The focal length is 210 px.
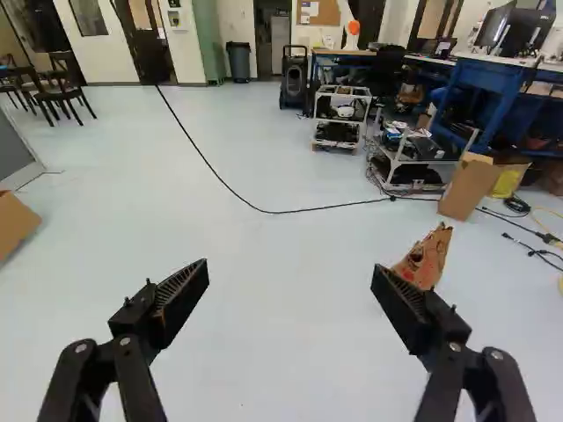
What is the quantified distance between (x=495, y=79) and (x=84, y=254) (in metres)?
2.87

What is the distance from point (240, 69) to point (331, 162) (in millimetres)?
5140

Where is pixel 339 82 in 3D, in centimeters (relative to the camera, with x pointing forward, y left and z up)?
(382.6, -91.2, 255.3)

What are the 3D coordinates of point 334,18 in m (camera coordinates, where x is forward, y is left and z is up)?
(5.225, -1.152, 5.180)

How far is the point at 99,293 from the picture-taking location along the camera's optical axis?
41.86 inches

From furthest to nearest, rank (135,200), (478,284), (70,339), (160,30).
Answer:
(160,30) > (135,200) > (478,284) > (70,339)

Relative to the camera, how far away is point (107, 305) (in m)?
1.02

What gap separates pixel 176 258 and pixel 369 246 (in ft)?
3.96

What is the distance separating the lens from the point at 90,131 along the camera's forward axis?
2.83 metres

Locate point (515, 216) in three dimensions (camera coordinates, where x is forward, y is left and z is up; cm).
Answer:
(162.3, -180.7, 3.3)

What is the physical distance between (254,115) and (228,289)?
10.651 ft

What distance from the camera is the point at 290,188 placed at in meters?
1.88

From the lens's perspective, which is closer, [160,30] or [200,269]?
[200,269]

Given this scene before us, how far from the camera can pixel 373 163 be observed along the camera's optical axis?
6.703 ft

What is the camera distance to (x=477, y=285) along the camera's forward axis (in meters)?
1.16

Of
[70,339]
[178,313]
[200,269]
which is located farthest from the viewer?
[70,339]

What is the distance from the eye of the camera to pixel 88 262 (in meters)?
1.20

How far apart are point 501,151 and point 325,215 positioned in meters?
1.47

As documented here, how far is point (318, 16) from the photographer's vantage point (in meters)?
5.21

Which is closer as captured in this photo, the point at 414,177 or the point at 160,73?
the point at 414,177

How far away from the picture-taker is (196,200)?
5.545ft

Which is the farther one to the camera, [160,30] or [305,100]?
[160,30]

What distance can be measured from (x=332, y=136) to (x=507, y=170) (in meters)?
1.60
